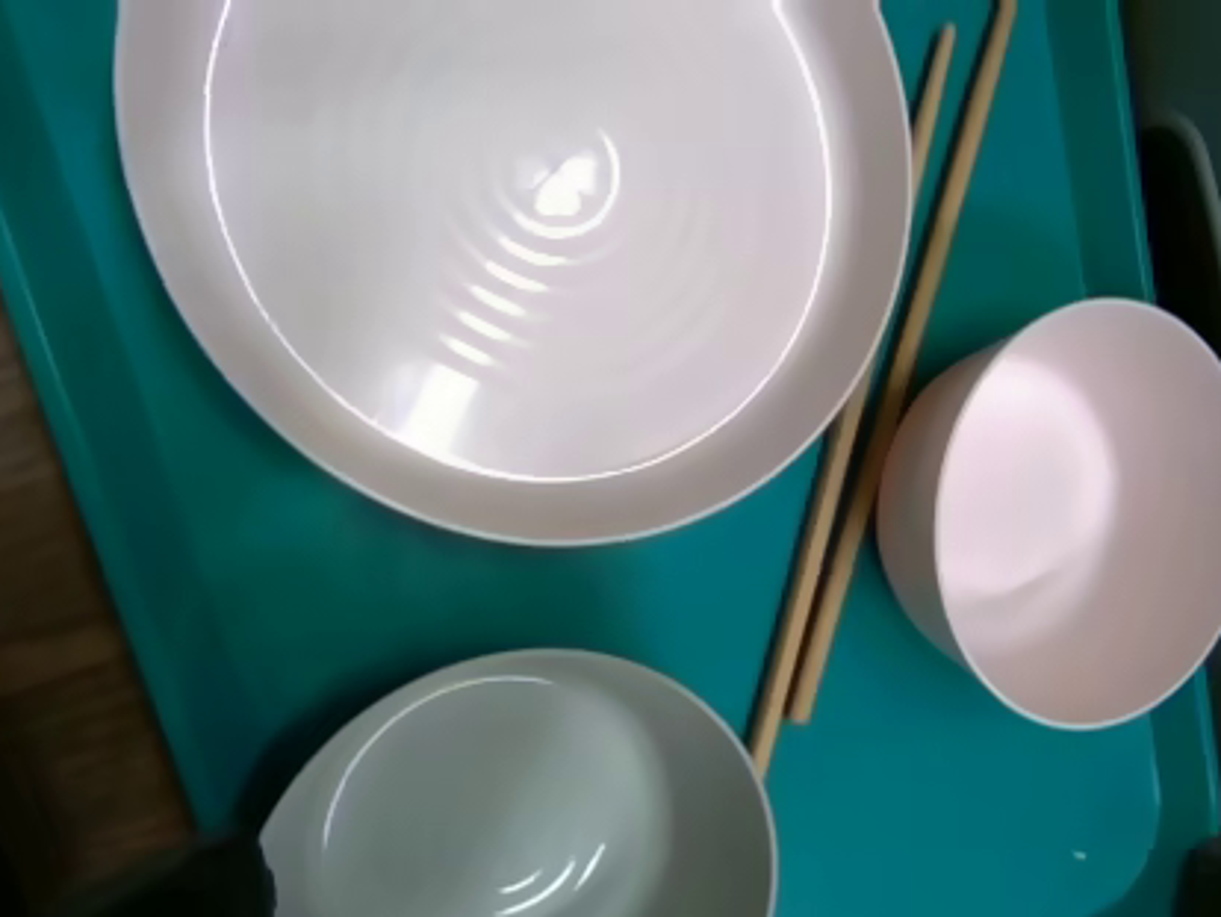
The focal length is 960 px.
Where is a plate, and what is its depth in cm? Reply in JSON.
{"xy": [517, 240], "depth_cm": 24.0}
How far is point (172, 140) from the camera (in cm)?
20.6
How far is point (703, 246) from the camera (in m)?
0.258
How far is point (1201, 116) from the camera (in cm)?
29.3
